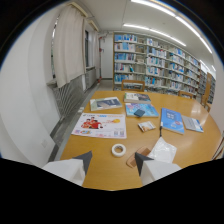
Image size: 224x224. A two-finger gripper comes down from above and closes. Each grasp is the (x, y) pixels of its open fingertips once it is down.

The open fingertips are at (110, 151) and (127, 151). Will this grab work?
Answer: Yes

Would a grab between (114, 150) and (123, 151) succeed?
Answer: No

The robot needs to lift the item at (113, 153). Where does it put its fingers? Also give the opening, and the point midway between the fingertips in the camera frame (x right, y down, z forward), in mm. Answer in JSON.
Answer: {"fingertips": [[110, 149], [127, 151]], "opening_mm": 85, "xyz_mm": [33, 182, 389]}

